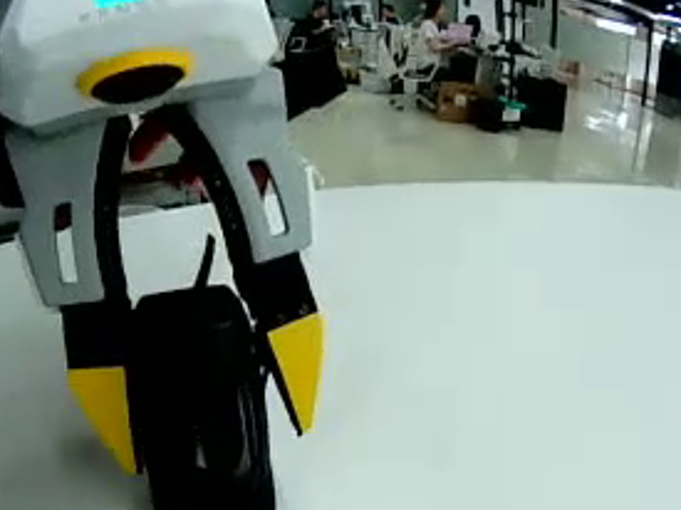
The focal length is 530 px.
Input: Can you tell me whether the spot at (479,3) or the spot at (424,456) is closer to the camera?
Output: The spot at (424,456).
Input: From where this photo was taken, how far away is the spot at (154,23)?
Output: 0.097 metres.
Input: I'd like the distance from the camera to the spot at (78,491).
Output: 0.190 metres.
